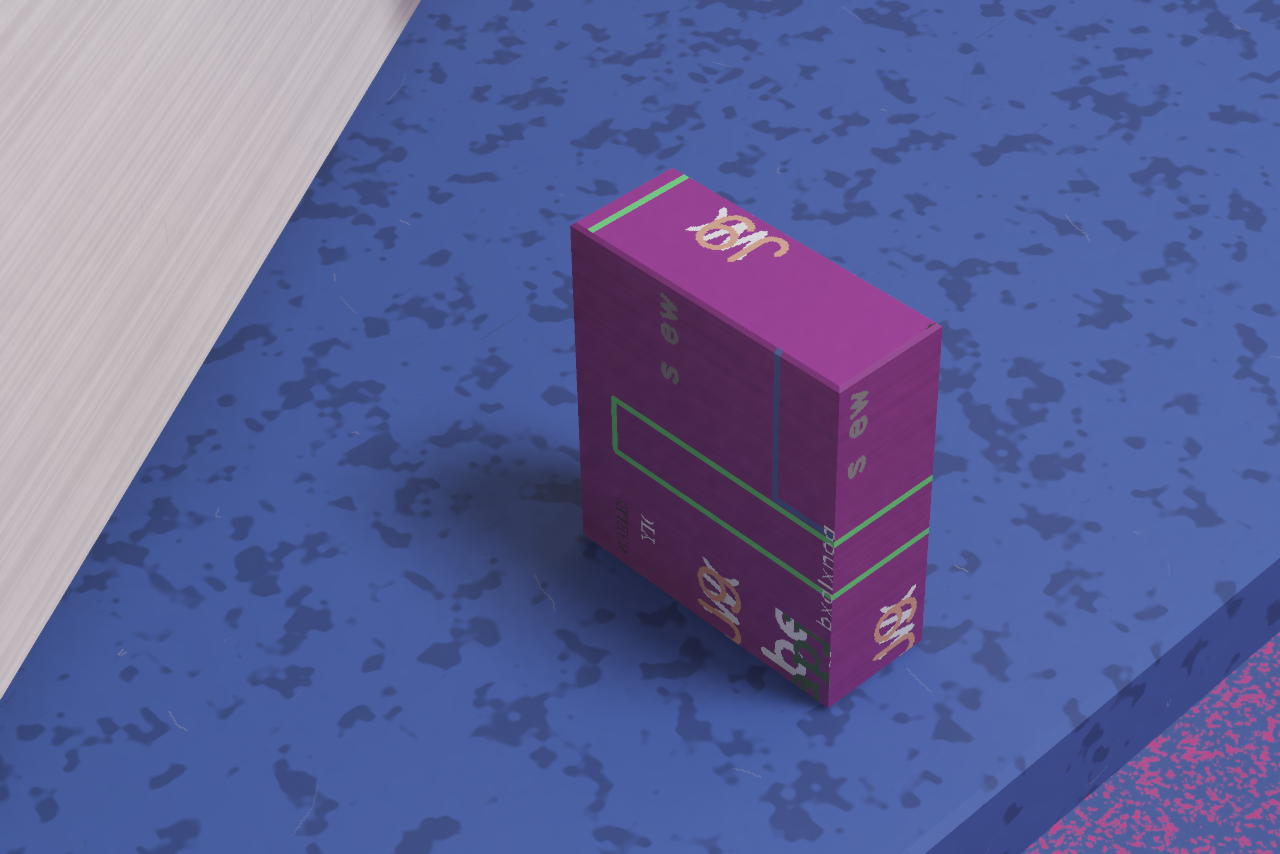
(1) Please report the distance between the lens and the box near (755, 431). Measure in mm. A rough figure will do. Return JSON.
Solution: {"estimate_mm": 517}
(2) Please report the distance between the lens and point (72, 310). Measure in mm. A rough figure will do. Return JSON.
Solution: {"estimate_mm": 383}
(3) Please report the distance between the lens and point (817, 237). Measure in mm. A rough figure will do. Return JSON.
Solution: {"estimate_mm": 662}
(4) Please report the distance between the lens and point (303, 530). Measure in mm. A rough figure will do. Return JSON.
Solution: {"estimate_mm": 587}
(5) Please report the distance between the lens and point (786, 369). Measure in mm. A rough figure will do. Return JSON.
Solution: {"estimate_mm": 501}
